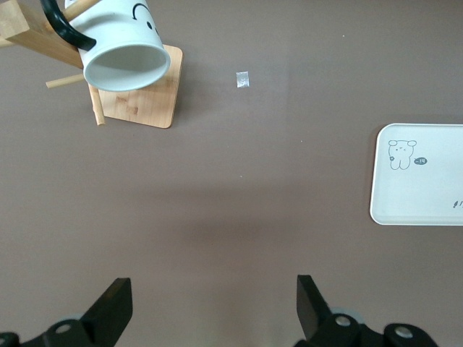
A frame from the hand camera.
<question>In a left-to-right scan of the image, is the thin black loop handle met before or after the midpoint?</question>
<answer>before</answer>
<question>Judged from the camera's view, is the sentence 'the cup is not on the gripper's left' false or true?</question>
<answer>false</answer>
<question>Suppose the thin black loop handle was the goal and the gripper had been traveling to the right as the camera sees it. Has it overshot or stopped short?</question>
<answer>overshot</answer>
